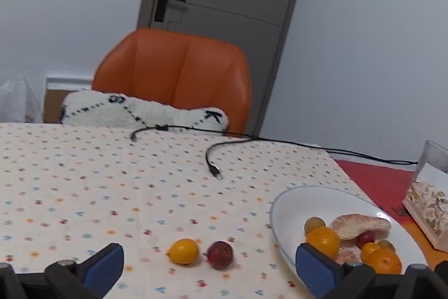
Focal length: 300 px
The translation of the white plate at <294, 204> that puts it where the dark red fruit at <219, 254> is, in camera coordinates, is 9.4 centimetres left, 3.8 centimetres down and 8.4 centimetres back.
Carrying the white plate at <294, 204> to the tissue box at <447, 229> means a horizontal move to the right in the frame.
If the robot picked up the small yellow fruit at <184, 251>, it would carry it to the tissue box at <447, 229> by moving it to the right in the frame.
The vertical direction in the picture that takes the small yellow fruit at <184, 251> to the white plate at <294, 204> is up.
